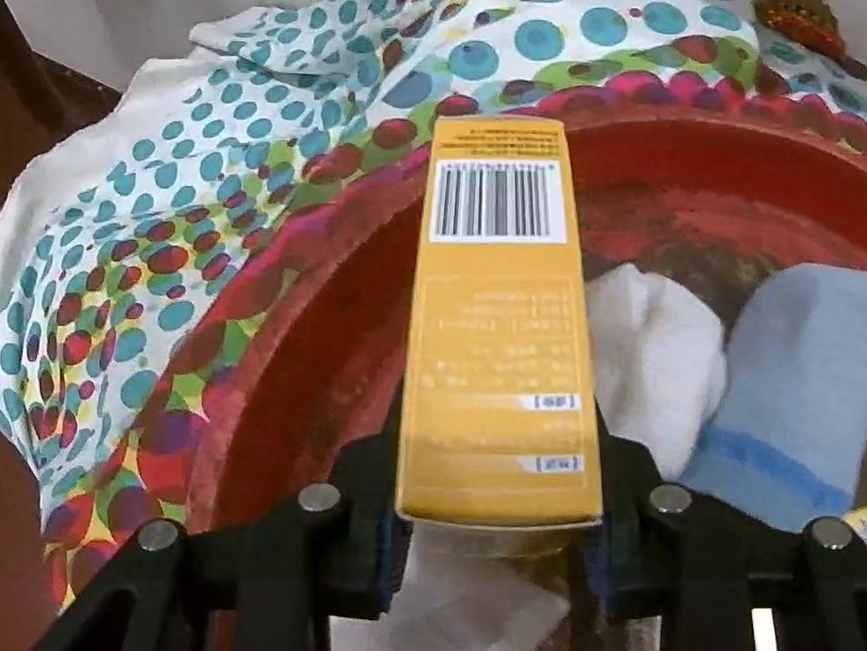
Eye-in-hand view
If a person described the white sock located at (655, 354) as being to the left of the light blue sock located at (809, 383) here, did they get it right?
yes

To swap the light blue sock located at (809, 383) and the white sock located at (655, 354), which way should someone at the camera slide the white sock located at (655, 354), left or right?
right

